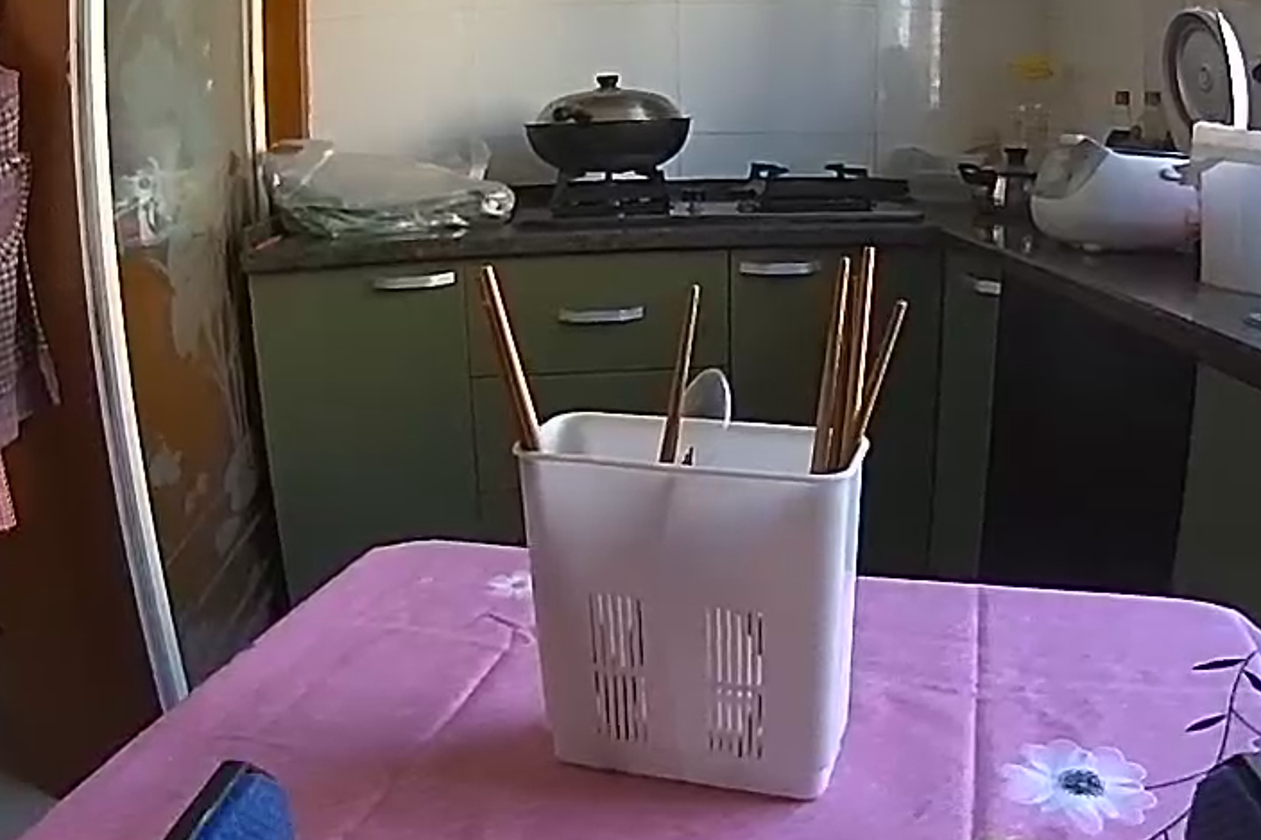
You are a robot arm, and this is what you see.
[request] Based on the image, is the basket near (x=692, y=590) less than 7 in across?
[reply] yes
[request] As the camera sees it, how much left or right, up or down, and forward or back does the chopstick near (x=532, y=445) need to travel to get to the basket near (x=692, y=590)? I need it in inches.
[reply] 2.6 right, 2.4 down and 0.2 back
